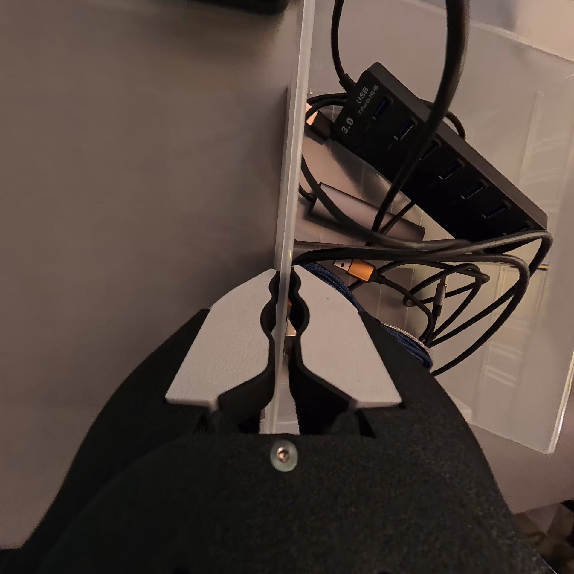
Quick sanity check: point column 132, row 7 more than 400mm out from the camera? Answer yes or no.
No
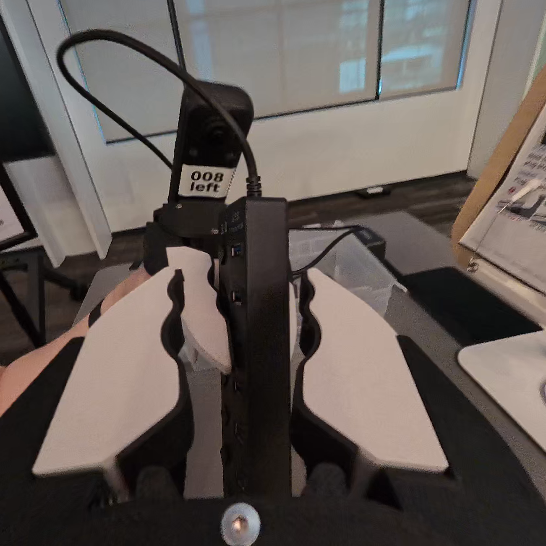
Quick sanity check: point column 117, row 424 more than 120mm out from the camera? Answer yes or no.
No
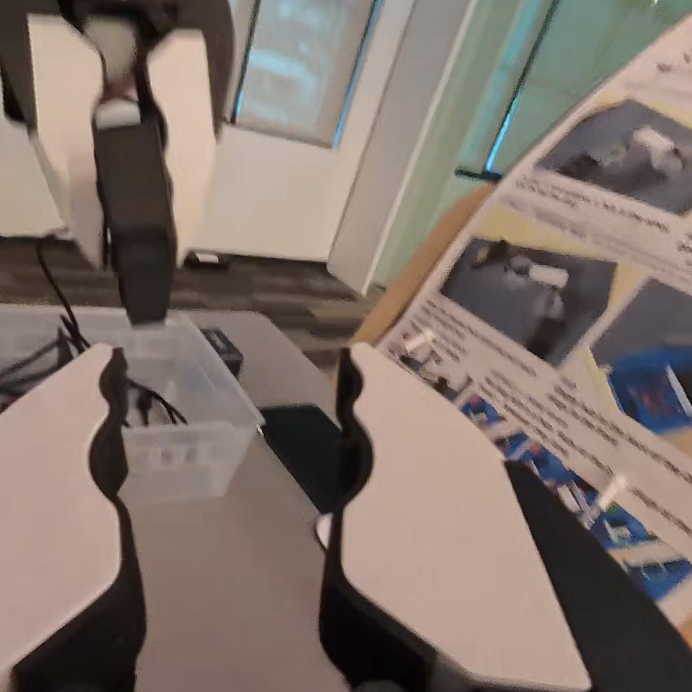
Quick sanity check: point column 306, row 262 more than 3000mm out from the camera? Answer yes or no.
Yes
